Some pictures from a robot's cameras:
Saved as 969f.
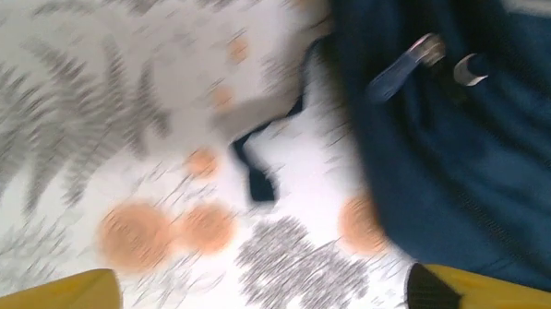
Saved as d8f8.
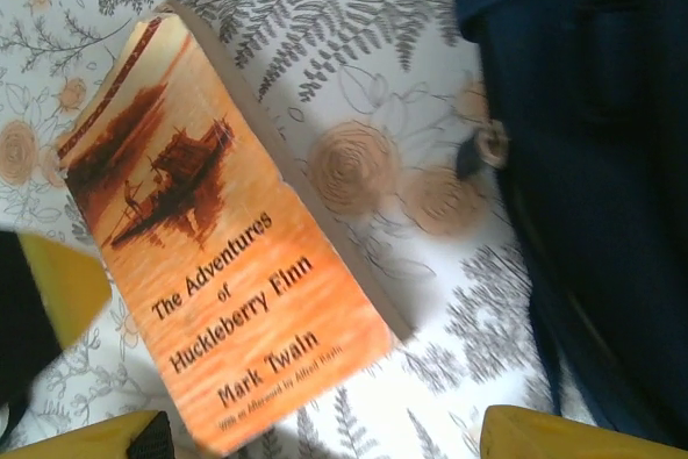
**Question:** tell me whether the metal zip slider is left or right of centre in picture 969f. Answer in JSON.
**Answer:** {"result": "right"}

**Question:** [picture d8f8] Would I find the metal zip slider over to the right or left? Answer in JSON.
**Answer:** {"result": "right"}

